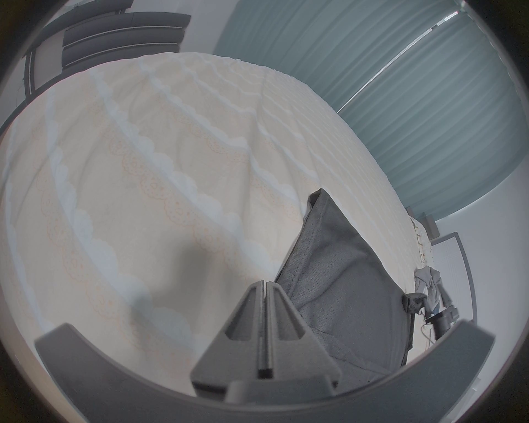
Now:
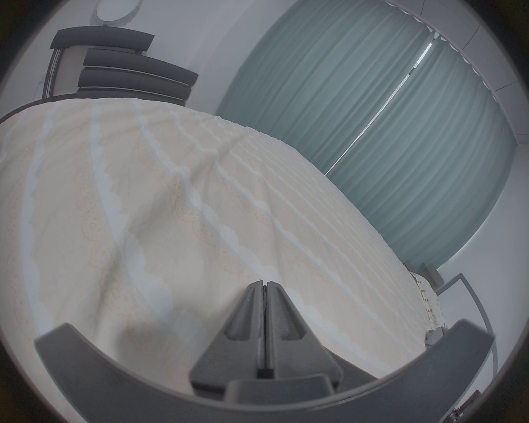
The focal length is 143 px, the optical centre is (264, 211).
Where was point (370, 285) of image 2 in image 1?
[371, 204]
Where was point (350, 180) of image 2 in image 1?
[362, 120]
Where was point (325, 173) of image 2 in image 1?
[336, 111]
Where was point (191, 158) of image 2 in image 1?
[245, 102]
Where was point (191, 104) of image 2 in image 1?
[186, 46]
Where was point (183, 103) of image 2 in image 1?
[178, 46]
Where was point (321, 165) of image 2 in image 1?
[332, 103]
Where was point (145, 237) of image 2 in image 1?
[252, 151]
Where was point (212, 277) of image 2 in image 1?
[289, 173]
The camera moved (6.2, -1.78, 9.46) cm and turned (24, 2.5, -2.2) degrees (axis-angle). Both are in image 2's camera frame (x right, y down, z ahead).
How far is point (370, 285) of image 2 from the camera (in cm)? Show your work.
Same point in image 1: (371, 204)
Lens distortion: too large to triangulate
Estimated depth ~ 22.5 cm
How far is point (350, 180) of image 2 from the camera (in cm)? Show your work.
Same point in image 1: (362, 120)
Lens distortion: too large to triangulate
Estimated depth ~ 119.9 cm
